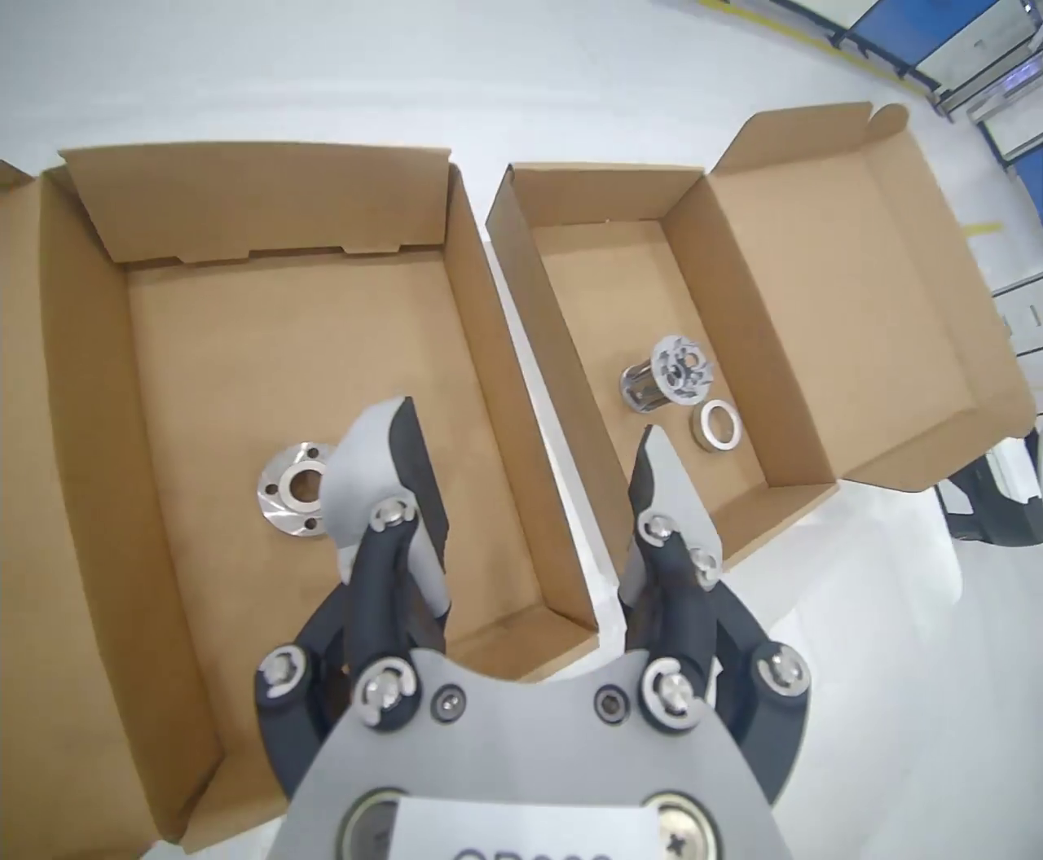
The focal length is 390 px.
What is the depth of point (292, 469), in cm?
23.2
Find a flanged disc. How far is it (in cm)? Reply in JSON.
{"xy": [293, 495], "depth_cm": 23.4}
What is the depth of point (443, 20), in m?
0.399
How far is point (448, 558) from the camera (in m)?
0.260
